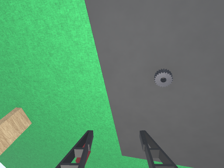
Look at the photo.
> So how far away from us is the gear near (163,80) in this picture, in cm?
33.7 centimetres.
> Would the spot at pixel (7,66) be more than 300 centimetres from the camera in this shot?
No.
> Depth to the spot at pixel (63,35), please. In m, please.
1.198 metres.
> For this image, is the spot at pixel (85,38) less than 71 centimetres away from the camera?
No.
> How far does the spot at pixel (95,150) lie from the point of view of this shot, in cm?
211.0 centimetres.
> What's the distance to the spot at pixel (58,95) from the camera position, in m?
1.652 metres.
